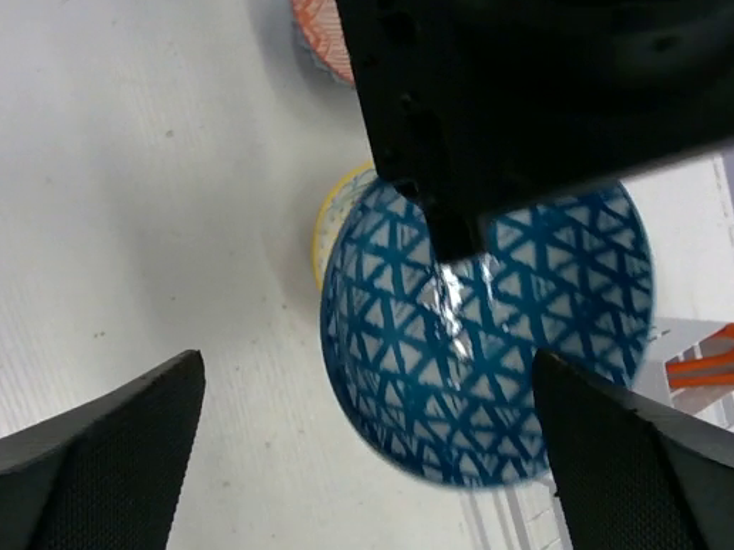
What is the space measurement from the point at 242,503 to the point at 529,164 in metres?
0.345

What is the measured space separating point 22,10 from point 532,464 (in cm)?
36.6

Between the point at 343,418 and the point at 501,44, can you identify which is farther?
the point at 343,418

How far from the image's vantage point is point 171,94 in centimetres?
36.1

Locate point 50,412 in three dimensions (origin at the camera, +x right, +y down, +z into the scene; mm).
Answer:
(-186, 81, 326)

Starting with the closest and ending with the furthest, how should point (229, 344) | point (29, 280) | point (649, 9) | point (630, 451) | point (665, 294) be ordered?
point (649, 9) → point (630, 451) → point (29, 280) → point (229, 344) → point (665, 294)

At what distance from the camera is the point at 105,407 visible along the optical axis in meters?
0.102

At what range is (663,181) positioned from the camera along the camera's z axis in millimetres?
556

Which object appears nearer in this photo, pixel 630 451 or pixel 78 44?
pixel 630 451

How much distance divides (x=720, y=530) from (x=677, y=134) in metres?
0.057

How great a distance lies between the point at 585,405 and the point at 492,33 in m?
0.073

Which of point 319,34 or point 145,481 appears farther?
point 319,34

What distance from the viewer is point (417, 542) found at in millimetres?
427

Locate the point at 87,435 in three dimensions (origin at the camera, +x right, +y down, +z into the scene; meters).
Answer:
(-0.044, 0.025, 0.088)

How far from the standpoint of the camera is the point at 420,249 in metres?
0.193

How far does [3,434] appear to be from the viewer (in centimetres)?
31.6

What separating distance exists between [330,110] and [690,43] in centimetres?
35.4

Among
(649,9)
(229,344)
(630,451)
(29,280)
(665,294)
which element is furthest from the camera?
(665,294)

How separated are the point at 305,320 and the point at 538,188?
0.312m

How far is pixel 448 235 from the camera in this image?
0.104 m

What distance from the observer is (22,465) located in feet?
0.241

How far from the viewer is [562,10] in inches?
2.63

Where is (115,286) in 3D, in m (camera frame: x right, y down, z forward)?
(-0.154, 0.007, 0.343)
